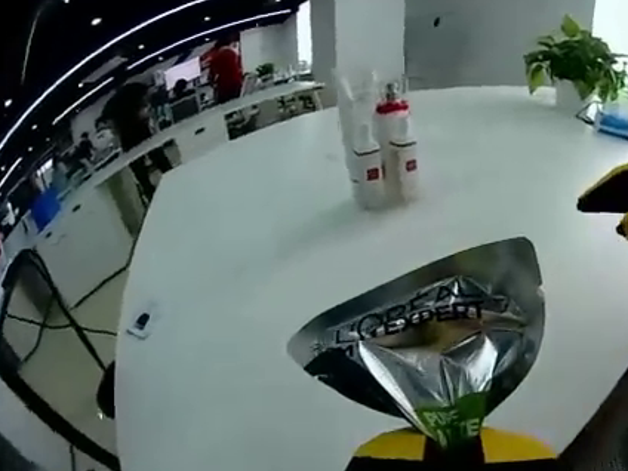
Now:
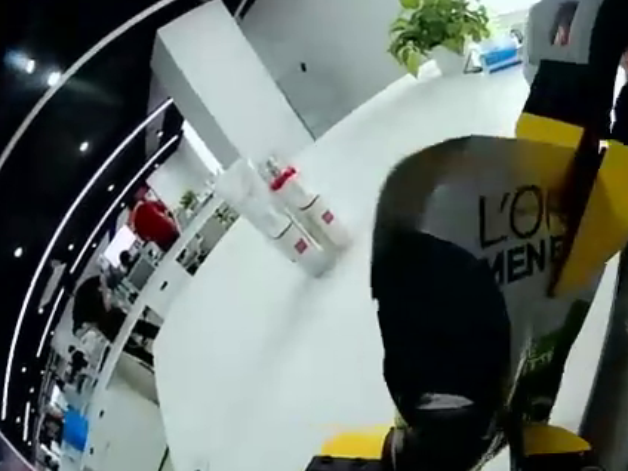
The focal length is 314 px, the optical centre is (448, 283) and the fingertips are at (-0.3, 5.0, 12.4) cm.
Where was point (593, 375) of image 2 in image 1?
[576, 433]
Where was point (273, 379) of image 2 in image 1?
[273, 275]
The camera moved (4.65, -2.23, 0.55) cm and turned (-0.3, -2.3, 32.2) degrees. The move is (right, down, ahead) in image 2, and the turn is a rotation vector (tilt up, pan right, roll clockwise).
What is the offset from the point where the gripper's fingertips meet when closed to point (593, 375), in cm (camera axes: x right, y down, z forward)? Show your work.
Same point in image 1: (576, 433)
Lens distortion: too large to triangulate
Depth by eye ≈ 17.8 cm
Right of the camera ≈ 9.2 cm
Down from the camera ≈ 5.8 cm
From the fingertips = (right, down, depth) − fingertips = (9.2, 5.8, 17.8) − (-0.3, 5.0, 12.4) = (9.5, 0.8, 5.4) cm
Would closing now pinch that exact spot? no
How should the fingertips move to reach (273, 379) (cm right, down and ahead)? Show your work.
Same point in image 1: (273, 275)
Lens distortion: too large to triangulate
Depth by eye ≈ 30.2 cm
Right of the camera ≈ -19.7 cm
Down from the camera ≈ 10.9 cm
From the fingertips = (right, down, depth) − fingertips = (-19.7, 10.9, 30.2) − (-0.3, 5.0, 12.4) = (-19.4, 5.9, 17.8) cm
Would closing now pinch that exact spot? no
